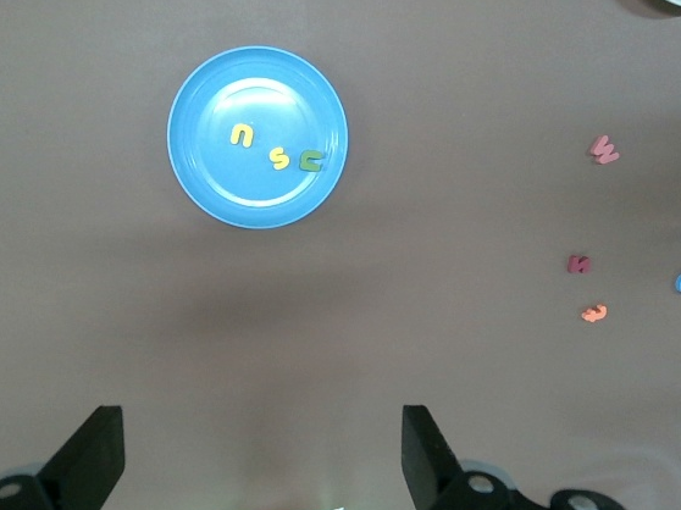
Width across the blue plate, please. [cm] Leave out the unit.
19.7
